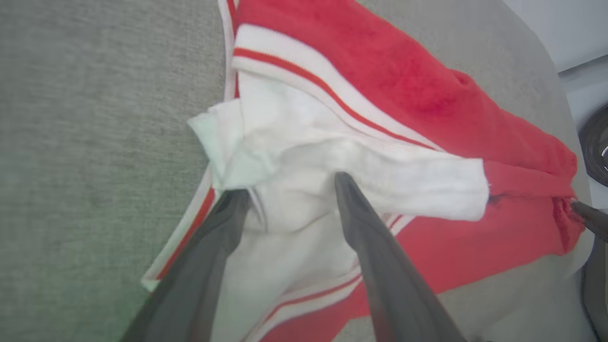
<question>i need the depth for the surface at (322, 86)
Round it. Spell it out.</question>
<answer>eleven centimetres</answer>
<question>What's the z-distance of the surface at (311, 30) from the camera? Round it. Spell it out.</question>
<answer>eleven centimetres</answer>
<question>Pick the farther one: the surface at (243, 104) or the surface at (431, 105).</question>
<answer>the surface at (431, 105)</answer>
